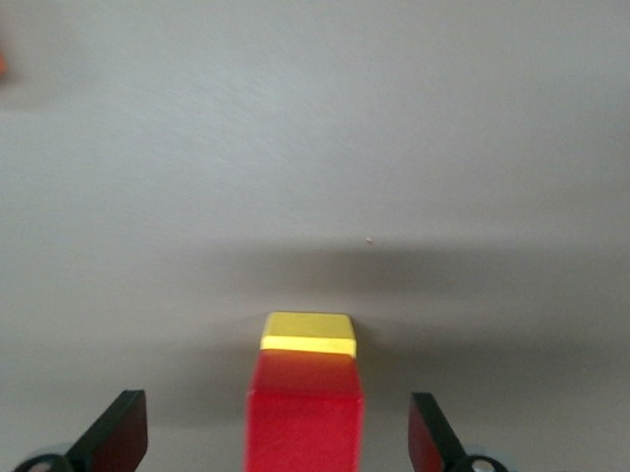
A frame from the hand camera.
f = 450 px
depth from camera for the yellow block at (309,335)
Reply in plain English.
In camera coordinates, the yellow block at (309,335) has a depth of 24.7 cm.
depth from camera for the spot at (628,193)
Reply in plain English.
In camera coordinates, the spot at (628,193) has a depth of 27.7 cm.
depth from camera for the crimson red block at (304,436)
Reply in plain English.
In camera coordinates, the crimson red block at (304,436) has a depth of 19.5 cm.
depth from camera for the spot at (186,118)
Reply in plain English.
In camera coordinates, the spot at (186,118) has a depth of 26.7 cm.
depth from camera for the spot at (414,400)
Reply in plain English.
In camera coordinates, the spot at (414,400) has a depth of 14.2 cm.
